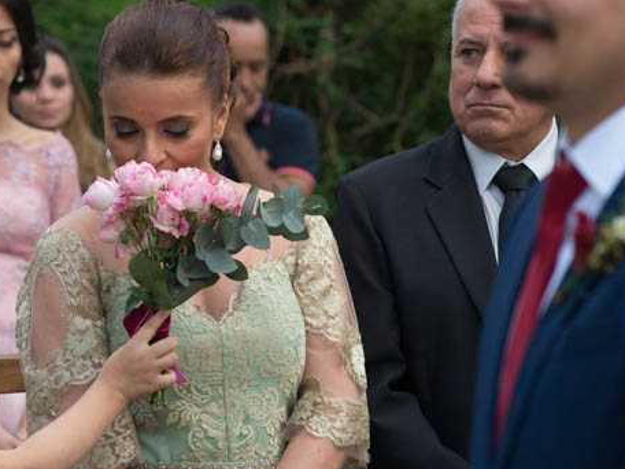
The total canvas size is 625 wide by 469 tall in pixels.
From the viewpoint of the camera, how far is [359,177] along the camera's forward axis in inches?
167

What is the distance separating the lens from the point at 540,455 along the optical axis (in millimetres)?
2269

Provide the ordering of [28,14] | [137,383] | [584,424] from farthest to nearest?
[28,14] → [137,383] → [584,424]

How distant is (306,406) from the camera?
379 centimetres

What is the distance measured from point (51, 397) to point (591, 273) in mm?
1694

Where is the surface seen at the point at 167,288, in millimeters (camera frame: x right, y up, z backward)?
(-316, -118, -3488)

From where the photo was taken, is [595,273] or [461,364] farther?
[461,364]

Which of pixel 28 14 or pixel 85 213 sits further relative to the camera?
pixel 28 14

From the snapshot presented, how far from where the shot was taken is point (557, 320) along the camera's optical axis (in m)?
2.32

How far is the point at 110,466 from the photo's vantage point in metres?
3.60

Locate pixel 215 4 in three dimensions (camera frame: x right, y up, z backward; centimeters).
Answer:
(-54, 128, -889)

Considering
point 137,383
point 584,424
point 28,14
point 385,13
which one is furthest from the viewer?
point 385,13

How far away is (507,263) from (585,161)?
35 cm

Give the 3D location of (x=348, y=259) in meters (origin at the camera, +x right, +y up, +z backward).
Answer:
(0.09, -0.07, -4.17)

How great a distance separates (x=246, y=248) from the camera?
3.80 m

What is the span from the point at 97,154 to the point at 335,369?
3857 mm

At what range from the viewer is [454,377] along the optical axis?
13.3 feet

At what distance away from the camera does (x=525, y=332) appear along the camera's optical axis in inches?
98.4

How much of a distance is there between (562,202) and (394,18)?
680 centimetres

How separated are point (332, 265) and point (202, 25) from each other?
0.65 metres

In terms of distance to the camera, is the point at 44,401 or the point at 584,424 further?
the point at 44,401

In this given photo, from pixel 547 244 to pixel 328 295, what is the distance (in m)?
1.32

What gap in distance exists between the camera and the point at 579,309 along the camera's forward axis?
2288 millimetres
